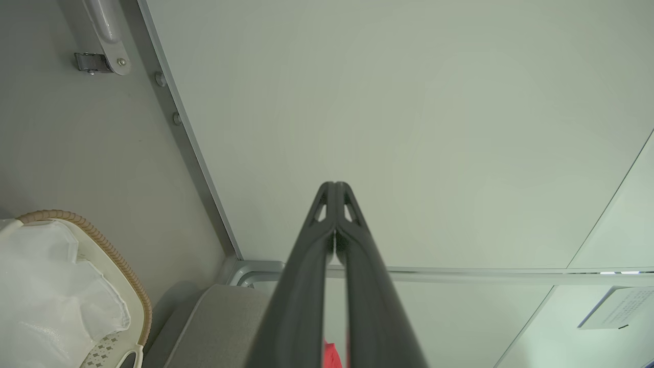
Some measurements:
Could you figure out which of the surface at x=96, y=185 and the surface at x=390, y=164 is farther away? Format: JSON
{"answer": "surface at x=390, y=164"}
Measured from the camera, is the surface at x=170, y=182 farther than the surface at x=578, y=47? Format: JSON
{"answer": true}
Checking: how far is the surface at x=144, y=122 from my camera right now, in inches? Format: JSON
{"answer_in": 23.3}
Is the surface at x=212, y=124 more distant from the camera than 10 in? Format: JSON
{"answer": true}
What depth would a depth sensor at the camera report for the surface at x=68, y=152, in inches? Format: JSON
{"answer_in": 16.6}
